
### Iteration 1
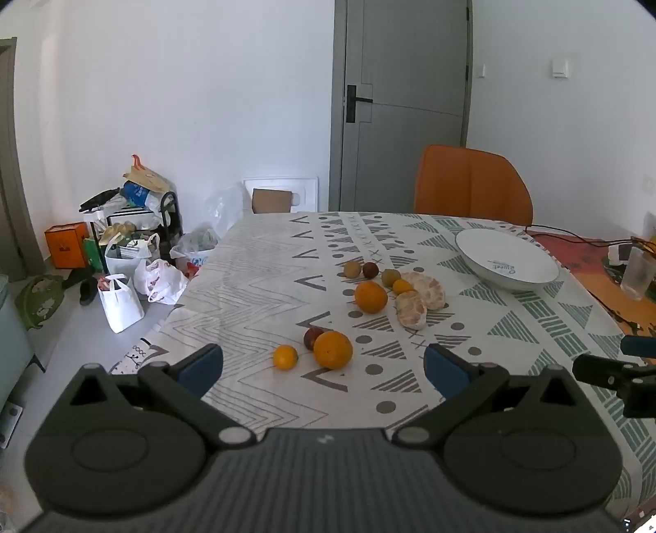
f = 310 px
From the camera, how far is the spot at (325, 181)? 188 cm

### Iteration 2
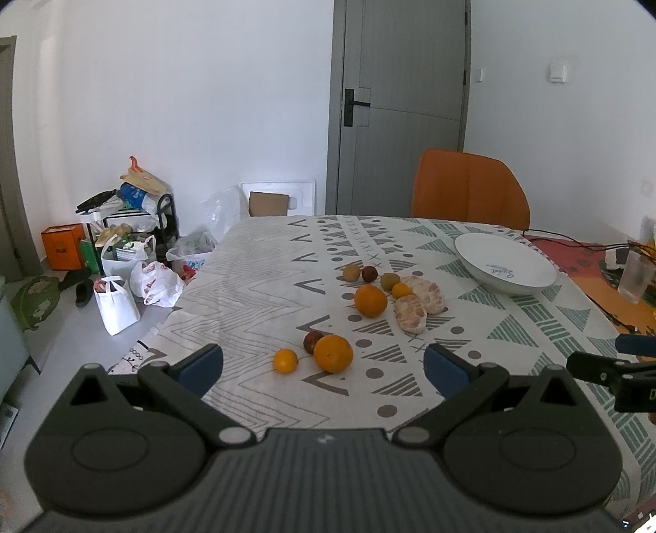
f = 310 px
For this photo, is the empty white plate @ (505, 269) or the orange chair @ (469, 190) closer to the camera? The empty white plate
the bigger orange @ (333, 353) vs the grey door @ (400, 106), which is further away The grey door
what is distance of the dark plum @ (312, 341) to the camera 32 cm

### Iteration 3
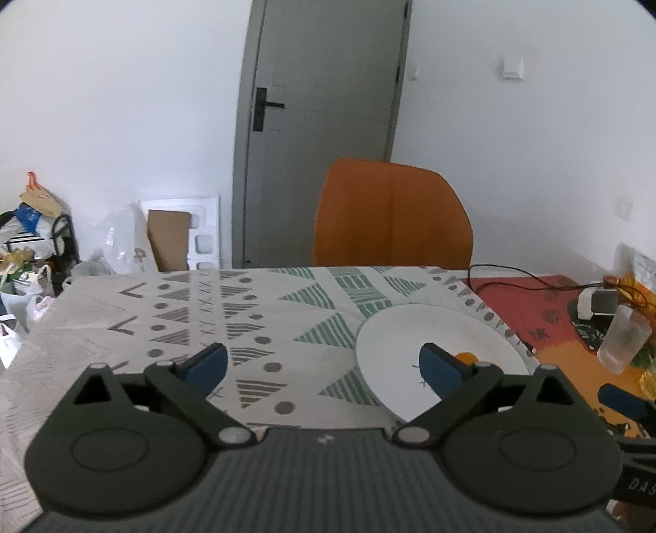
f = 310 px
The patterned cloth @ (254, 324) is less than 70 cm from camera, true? Yes

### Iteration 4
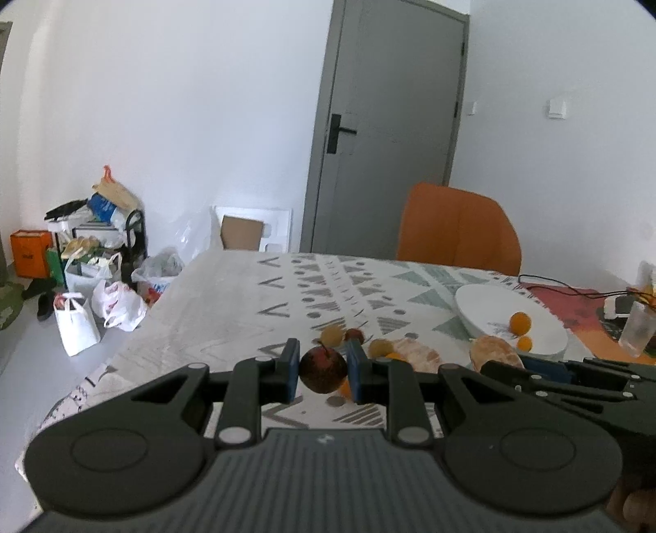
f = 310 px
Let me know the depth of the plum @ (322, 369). 12 cm

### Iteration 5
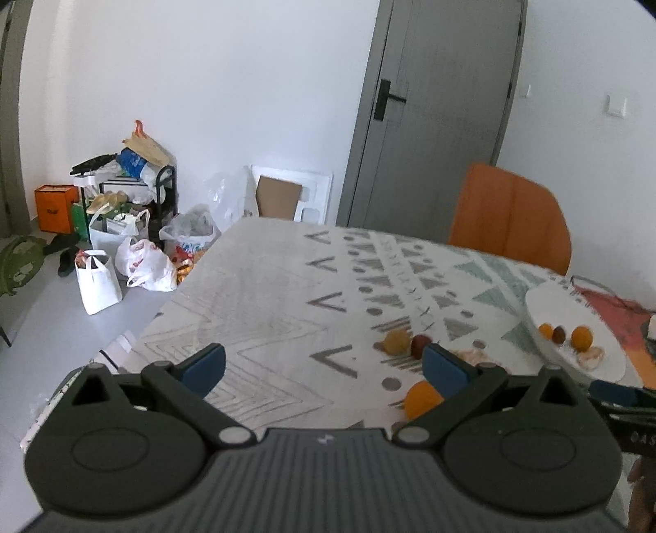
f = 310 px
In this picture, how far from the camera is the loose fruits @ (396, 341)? 29 cm
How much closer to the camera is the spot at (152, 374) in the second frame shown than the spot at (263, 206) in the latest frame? 162 cm
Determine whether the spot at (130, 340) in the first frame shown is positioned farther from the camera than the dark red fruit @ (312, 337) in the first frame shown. Yes

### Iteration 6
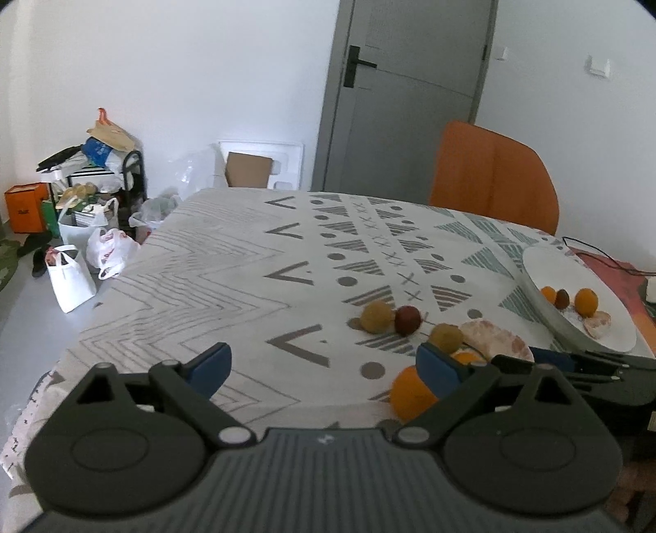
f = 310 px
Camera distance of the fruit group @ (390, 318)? 25 cm
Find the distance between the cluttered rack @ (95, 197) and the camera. 127 cm
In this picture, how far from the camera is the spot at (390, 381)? 21 cm
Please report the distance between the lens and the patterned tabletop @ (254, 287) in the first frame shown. 43 cm
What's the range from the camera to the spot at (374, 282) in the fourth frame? 54 cm
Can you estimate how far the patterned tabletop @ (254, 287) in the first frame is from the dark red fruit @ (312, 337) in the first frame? 14 cm
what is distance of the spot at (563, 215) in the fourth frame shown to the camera 93 cm
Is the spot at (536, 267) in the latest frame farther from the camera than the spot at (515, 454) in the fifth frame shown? Yes
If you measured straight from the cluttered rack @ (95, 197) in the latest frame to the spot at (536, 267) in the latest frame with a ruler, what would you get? 184 cm
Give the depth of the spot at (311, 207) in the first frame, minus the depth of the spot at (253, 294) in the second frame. 150 cm
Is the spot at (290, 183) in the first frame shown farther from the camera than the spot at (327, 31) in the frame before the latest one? Yes
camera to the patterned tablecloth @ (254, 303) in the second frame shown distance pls 40 cm
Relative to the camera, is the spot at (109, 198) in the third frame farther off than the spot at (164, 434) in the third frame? Yes
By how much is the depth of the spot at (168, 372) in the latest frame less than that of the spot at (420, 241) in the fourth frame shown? 77 cm
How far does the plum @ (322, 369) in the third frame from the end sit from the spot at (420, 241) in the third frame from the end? 79 cm
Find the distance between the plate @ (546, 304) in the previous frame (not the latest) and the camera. 39 cm
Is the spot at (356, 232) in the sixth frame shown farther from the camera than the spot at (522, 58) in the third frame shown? No
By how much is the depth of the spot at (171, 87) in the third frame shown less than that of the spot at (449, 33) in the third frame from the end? 20 cm
